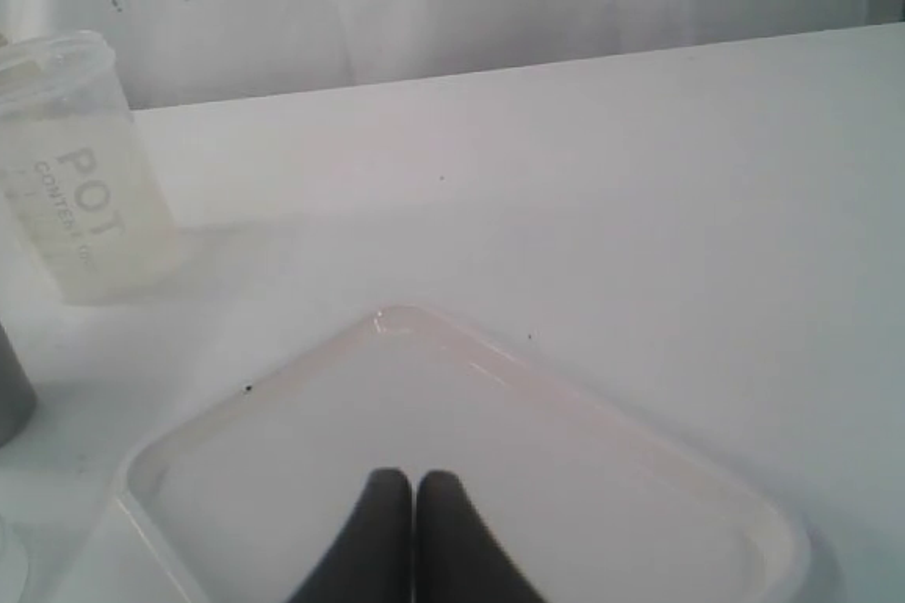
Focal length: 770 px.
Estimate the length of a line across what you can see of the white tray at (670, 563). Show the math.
Physical size: about 27.6 cm
Edges: (133, 456), (805, 536)
Size in the image = sqrt((805 - 133)^2 + (536 - 456)^2) = 677 px
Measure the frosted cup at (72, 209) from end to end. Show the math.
Physical size: about 16.4 cm
Edges: (15, 44), (105, 301)
Size in the image = sqrt((105 - 15)^2 + (301 - 44)^2) = 272 px
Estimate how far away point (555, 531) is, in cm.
29.9
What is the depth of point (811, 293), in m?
0.39
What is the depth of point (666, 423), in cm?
33.6
